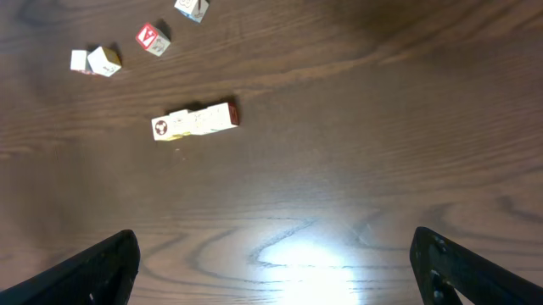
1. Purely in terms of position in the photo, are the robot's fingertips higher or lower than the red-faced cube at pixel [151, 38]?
In the photo, the robot's fingertips appear lower than the red-faced cube at pixel [151, 38].
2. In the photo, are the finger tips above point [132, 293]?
Yes.
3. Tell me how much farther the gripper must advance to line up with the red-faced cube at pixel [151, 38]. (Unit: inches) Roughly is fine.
Roughly 14 in ahead of the tips.
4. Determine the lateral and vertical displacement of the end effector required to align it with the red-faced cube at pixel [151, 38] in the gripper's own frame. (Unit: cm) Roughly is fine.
It's 17 cm left and 6 cm up.
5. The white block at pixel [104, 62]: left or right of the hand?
Easy: left.
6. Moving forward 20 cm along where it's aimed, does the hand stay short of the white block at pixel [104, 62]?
yes
